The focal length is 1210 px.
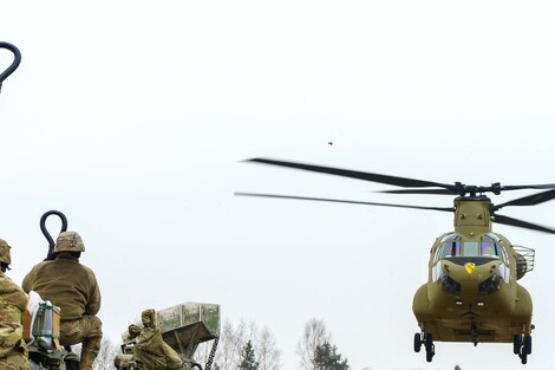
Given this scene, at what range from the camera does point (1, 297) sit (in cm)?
912

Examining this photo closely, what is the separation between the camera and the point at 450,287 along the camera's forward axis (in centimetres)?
2828

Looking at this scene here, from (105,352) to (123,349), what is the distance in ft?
106

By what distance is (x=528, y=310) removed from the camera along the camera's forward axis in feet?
99.0

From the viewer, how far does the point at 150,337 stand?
11.9 m

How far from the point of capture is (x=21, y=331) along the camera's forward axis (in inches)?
362

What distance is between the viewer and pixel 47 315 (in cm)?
1046

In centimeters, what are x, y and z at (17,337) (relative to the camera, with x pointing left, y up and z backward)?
(199, -116, -907)

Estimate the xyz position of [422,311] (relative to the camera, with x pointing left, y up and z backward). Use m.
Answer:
(-3.54, -3.11, -29.88)

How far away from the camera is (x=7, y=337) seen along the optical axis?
8999 mm

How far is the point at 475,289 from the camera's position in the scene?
28.1m

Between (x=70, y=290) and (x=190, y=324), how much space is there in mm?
1302

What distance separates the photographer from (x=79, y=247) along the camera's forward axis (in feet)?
40.6

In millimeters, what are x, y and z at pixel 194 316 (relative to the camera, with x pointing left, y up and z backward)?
(864, -1363, -12478)
